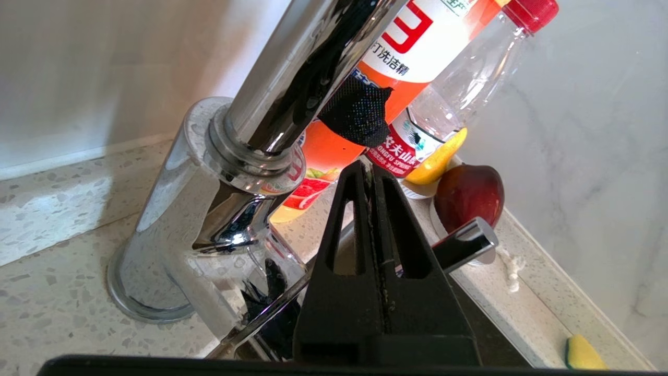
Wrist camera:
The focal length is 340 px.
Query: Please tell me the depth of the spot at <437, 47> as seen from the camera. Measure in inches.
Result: 6.0 inches
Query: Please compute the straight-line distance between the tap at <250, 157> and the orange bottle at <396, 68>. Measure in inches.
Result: 3.5 inches
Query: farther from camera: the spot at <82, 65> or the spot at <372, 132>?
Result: The spot at <372, 132>
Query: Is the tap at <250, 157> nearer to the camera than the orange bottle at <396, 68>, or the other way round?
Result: The tap
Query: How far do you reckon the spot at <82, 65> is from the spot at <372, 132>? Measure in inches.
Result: 5.0 inches
